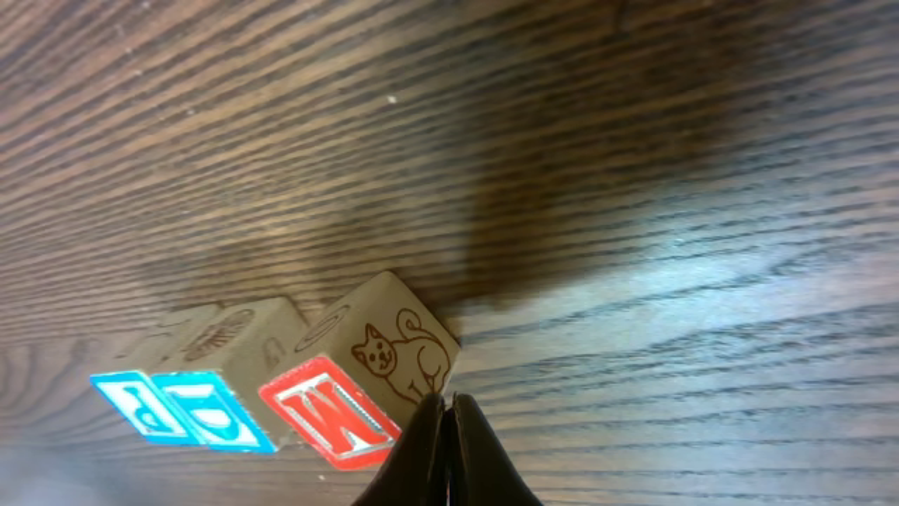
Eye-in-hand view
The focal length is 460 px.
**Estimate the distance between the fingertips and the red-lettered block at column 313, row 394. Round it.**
3 cm in a straight line.

